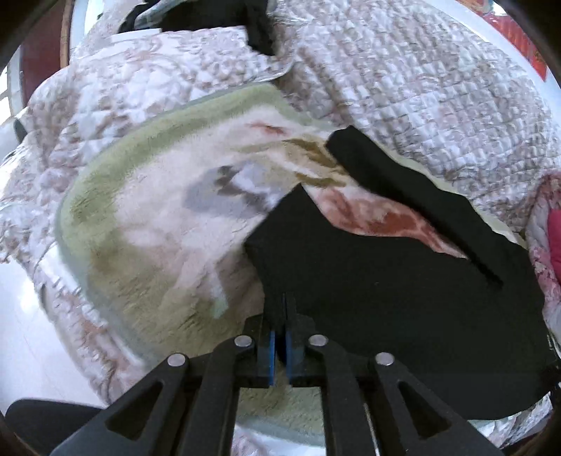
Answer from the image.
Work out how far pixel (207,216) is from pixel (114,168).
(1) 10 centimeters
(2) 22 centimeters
1
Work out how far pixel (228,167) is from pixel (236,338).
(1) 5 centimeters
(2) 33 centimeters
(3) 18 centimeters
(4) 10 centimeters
3
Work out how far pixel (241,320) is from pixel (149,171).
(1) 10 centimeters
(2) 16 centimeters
2
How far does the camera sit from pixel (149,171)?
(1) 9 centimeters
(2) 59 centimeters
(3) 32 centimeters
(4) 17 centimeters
4
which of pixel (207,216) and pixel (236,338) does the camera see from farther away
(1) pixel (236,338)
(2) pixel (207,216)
2
